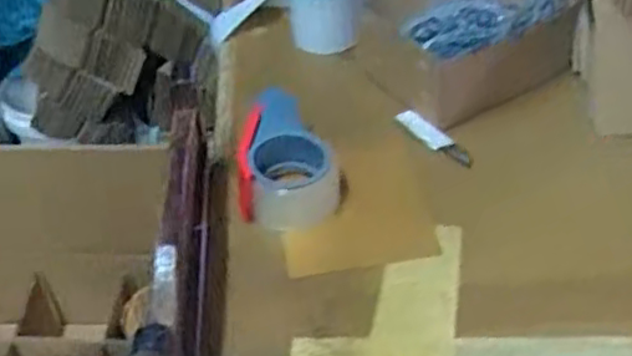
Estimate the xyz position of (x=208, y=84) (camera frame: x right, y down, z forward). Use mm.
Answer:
(-192, -168, 1367)

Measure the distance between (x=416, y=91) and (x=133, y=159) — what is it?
351 millimetres

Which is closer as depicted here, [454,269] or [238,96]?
[454,269]

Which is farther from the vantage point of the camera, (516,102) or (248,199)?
(516,102)

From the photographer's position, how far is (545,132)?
0.803 meters

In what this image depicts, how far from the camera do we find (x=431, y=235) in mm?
719

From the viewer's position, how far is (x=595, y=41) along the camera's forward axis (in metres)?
0.810

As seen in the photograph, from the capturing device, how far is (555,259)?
690 millimetres

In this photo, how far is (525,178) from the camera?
0.761 meters

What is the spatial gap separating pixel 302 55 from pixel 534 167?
357 millimetres

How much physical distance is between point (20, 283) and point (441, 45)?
0.692 meters

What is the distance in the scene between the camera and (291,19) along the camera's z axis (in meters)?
0.971

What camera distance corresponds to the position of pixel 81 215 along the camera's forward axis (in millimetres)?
1014

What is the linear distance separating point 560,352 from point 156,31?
0.974 m

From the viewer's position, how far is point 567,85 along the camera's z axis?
2.818ft

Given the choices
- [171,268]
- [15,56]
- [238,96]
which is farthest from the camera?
[15,56]

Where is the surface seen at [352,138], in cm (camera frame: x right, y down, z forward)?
(4.3, -4.6, 90.2)

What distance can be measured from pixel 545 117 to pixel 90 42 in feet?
2.929

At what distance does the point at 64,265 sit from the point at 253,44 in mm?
413

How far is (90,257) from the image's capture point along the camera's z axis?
106.6cm

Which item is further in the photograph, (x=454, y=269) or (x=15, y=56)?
(x=15, y=56)

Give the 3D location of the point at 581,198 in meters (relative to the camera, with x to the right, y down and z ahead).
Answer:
(0.250, 0.019, 0.734)

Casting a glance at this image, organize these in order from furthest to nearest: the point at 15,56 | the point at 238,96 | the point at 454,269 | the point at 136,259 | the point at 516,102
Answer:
the point at 15,56, the point at 136,259, the point at 238,96, the point at 516,102, the point at 454,269
